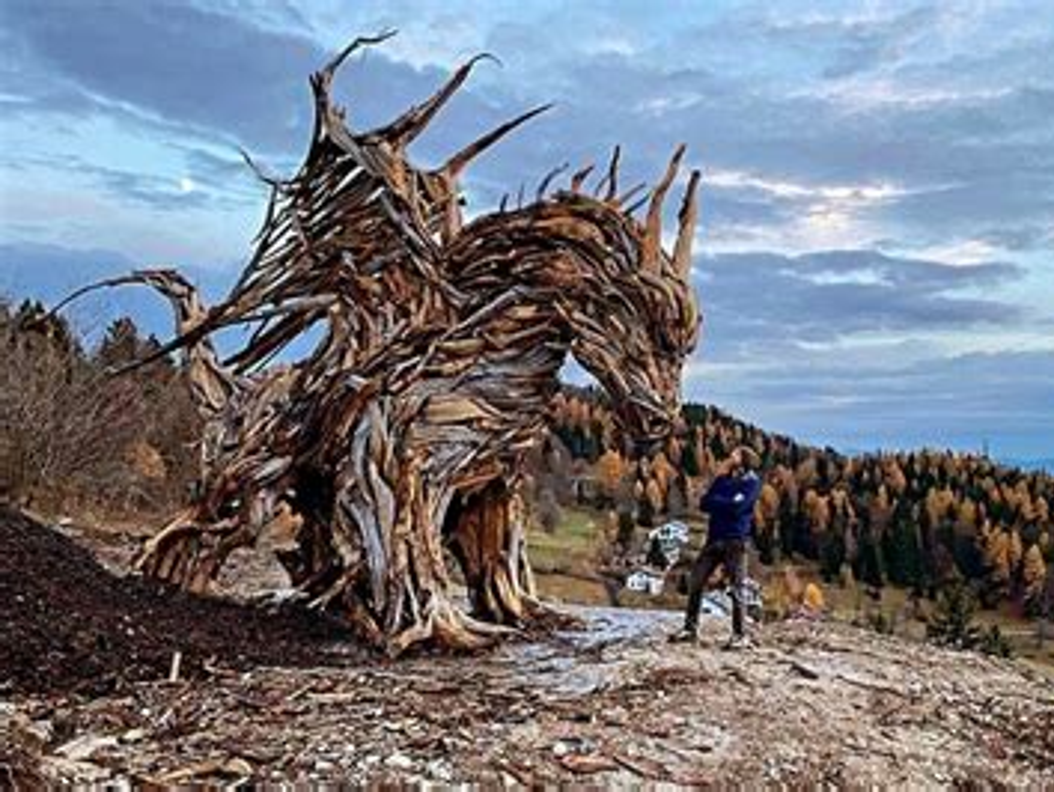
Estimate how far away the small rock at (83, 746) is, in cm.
827.3
